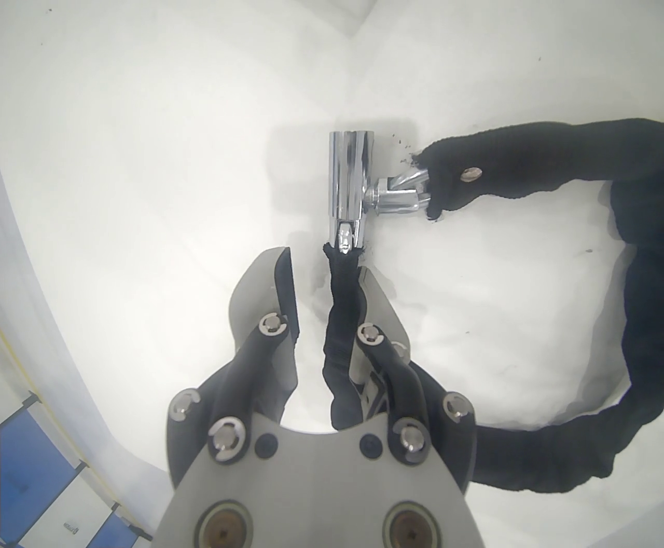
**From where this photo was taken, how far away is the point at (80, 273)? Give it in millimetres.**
195 millimetres

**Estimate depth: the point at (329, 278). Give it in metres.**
0.140 metres

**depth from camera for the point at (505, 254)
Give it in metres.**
0.110 metres

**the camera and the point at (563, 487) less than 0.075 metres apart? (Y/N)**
N

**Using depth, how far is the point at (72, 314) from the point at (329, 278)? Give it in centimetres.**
26.2 centimetres

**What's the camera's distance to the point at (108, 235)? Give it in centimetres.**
16.9 centimetres

